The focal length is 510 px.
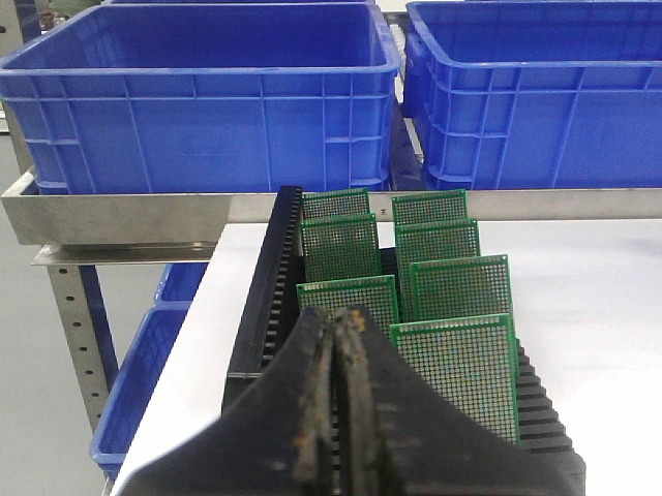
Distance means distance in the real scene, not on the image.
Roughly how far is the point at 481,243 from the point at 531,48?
0.420 meters

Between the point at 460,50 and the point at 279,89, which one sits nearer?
the point at 279,89

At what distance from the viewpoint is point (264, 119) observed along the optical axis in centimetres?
54.3

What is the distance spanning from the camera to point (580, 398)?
346mm

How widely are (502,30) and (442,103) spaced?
1.044 ft

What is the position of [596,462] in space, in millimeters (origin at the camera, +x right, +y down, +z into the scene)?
(155, 139, 300)

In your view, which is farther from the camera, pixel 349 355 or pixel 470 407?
pixel 470 407

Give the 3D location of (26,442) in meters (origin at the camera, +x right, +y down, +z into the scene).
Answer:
(-0.711, 0.507, 1.187)

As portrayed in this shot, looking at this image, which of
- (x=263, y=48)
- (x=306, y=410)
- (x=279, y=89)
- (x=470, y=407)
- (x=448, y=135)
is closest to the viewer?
(x=306, y=410)

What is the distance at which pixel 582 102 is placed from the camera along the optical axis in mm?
540

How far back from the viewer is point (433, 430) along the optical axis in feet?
0.220

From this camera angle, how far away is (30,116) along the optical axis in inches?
21.19

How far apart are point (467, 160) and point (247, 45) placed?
41.4cm

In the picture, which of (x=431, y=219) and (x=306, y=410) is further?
(x=431, y=219)

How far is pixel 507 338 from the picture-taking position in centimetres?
25.6

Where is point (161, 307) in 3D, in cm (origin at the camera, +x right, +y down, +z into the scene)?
(-33.1, 16.0, 99.1)

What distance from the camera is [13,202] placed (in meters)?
0.585

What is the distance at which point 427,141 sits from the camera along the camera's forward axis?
62.2 centimetres

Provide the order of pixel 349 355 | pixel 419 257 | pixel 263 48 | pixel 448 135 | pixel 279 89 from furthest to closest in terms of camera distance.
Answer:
pixel 263 48 > pixel 448 135 > pixel 279 89 > pixel 419 257 > pixel 349 355

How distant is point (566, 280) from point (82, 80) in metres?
0.513

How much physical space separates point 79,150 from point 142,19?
12.35 inches

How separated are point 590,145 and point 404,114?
31.1 cm

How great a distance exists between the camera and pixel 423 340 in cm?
25.4
